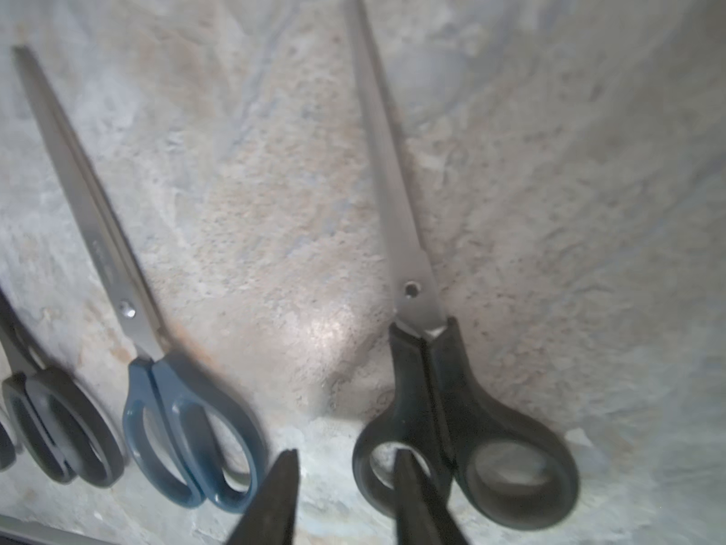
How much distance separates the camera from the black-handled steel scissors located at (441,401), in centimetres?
Roughly 8.9 cm from the viewpoint.

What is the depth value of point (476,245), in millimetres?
About 77 mm from the camera.

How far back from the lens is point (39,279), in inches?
It's roughly 5.1 in from the lens.

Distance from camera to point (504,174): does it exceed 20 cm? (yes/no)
no

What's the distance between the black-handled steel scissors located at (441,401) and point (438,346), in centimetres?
That's roughly 1.7 cm.

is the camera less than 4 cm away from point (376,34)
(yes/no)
no

